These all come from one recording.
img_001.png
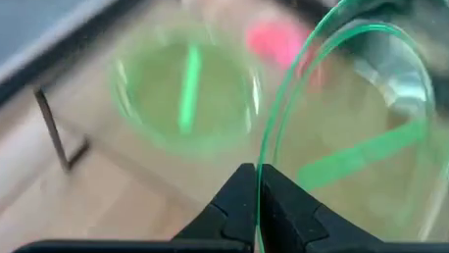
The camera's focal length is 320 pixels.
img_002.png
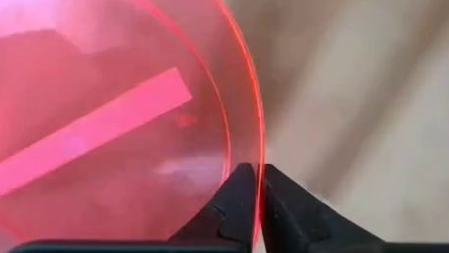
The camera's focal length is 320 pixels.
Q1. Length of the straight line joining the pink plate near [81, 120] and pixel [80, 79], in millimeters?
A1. 16 mm

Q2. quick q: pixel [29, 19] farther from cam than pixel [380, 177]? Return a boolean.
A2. false

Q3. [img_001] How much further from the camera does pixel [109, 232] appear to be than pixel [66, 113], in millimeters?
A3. 108 mm

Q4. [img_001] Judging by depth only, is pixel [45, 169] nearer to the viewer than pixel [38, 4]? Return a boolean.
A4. true

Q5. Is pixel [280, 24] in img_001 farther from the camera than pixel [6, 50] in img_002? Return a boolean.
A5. true

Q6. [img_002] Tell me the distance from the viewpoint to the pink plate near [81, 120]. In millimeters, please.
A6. 126 mm

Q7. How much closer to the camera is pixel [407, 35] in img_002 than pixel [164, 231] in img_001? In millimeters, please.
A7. 272 mm

